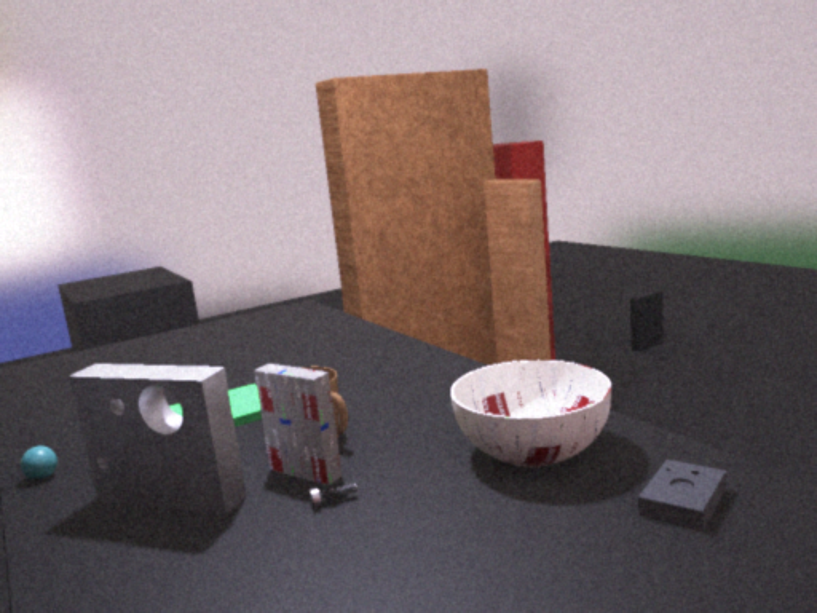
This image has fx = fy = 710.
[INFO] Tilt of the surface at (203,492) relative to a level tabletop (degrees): 90 degrees
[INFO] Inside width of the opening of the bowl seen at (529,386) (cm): 17 cm
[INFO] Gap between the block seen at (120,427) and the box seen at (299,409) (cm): 6 cm
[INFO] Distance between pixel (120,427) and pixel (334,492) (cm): 24 cm
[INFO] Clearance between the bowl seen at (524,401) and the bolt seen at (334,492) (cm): 13 cm
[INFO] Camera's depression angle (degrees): 14 degrees
